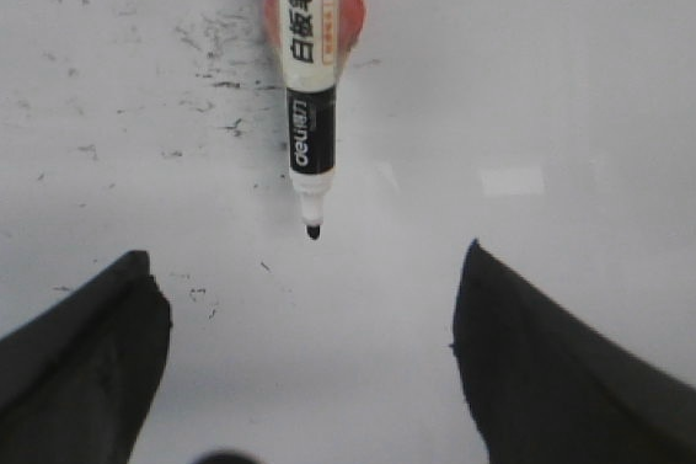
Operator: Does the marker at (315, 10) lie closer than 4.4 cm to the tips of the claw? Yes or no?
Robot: No
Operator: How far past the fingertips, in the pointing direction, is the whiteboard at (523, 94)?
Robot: 9.6 cm
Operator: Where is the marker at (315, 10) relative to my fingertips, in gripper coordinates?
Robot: 0.2 cm right; 5.3 cm up; 6.3 cm forward
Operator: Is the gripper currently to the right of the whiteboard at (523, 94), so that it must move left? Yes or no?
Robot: No
